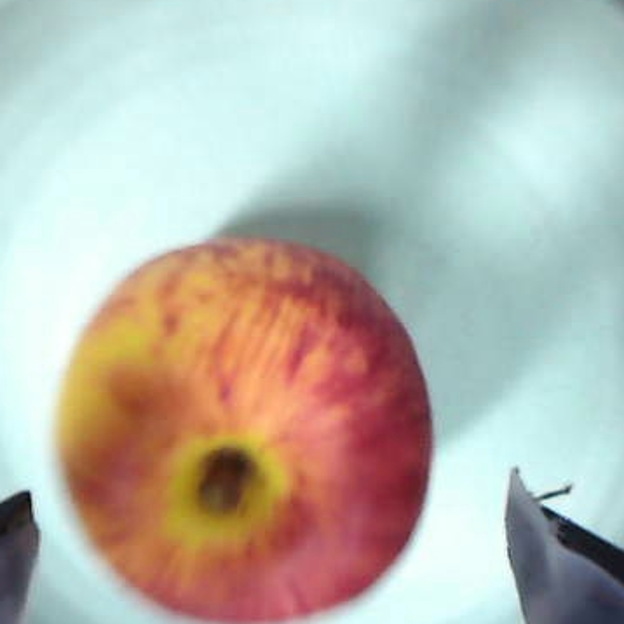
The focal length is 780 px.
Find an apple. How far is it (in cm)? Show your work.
Pixel: (243, 420)
Edges: (193, 247), (296, 616)
Apparent span = √((296 - 193)² + (616 - 247)²) = 383 px
Physical span ≈ 6.4 cm
Distance from the camera = focal length · physical span / apparent span = 780 · 6.4 / 383 = 13.0 cm
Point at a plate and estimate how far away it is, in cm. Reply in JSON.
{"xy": [464, 119], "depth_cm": 16.9}
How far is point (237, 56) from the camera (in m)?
0.164
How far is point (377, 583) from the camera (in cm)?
13.0
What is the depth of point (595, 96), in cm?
16.2
